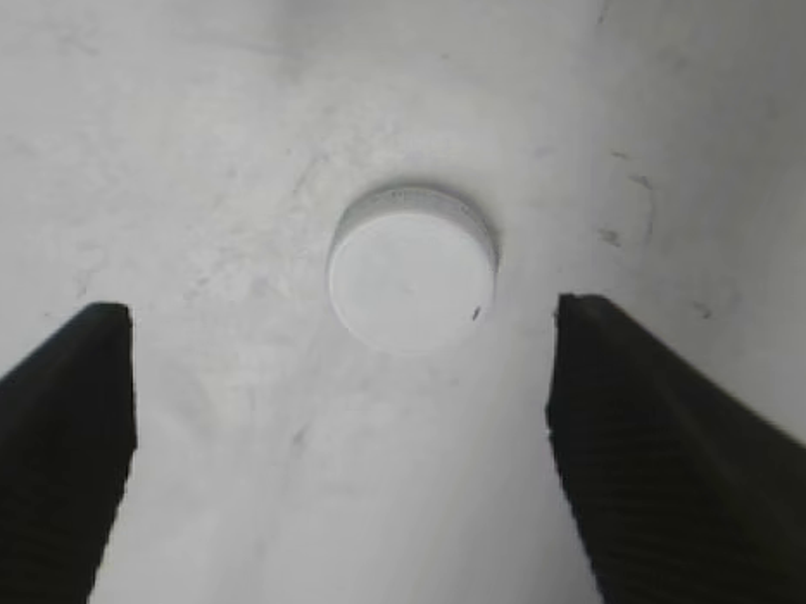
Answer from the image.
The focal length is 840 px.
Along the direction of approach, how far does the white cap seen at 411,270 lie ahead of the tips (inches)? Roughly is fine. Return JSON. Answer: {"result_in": 3}
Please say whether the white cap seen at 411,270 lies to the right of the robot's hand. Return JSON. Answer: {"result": true}
